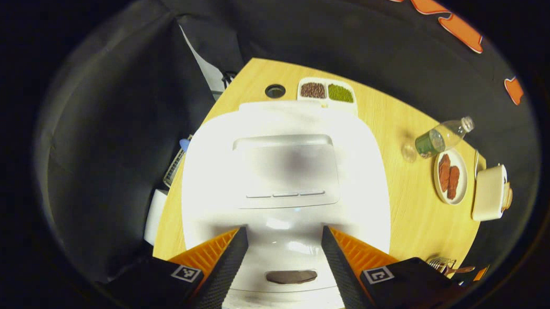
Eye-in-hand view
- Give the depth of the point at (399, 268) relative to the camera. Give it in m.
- 0.056 m
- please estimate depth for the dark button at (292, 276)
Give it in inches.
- 5.2 in
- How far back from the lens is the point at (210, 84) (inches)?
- 39.7 in
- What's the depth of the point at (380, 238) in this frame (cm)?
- 13.5 cm
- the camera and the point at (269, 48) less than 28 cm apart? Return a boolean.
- false
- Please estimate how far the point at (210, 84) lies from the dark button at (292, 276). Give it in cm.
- 121.5 cm
